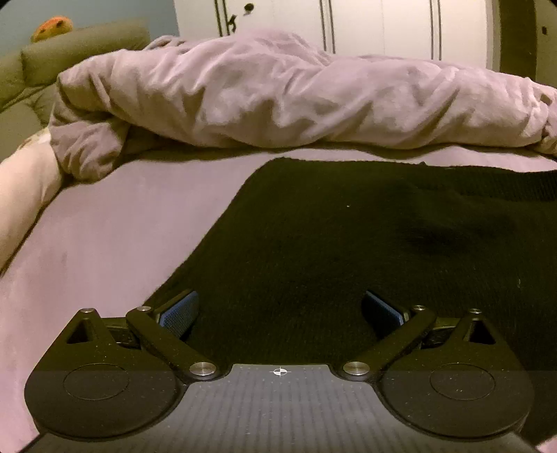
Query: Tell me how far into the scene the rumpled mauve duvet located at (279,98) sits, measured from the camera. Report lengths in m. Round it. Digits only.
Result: 0.35
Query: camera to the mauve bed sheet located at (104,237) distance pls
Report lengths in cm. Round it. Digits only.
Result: 27
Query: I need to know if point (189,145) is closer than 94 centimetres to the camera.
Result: yes
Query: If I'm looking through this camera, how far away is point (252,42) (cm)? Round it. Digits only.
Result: 40
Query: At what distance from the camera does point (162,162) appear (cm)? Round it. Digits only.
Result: 42
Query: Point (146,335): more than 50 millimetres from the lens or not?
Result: yes
